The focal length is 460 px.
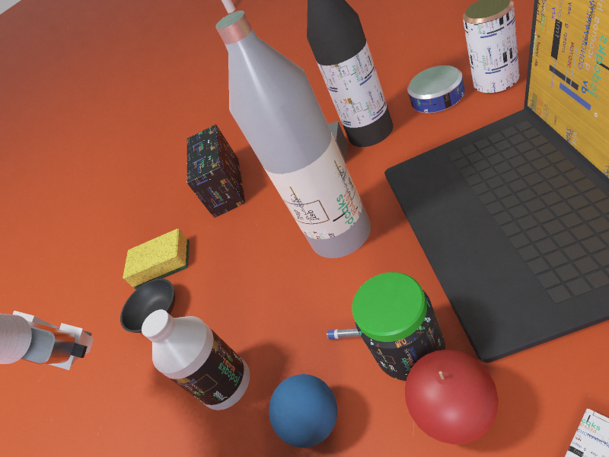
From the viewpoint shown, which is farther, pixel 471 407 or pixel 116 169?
pixel 116 169

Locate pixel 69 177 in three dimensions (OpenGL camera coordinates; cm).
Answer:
(-56.9, 12.4, -111.2)

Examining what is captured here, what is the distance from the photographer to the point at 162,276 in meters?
0.715

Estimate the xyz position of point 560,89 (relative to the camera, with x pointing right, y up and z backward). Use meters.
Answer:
(0.300, 0.163, -0.538)

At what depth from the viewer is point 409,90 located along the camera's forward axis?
73.2 cm

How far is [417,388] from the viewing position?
386 millimetres

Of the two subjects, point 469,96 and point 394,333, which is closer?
point 394,333

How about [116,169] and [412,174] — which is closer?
[412,174]

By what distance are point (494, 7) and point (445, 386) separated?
52.0 cm

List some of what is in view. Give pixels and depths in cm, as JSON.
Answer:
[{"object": "can", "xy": [436, 89], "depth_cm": 70.4}, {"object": "battery", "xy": [343, 333], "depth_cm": 51.4}, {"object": "bottle", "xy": [292, 140], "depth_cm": 47.4}, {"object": "ball", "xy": [303, 410], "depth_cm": 41.6}]

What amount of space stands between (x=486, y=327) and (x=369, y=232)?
205mm

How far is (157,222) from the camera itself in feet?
2.721

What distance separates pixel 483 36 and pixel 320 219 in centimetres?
35.1

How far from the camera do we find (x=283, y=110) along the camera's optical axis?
451mm

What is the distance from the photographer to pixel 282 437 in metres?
0.427

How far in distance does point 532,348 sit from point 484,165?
0.825 ft

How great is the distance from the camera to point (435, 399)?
372 mm

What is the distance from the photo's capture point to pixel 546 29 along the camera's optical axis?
1.738ft
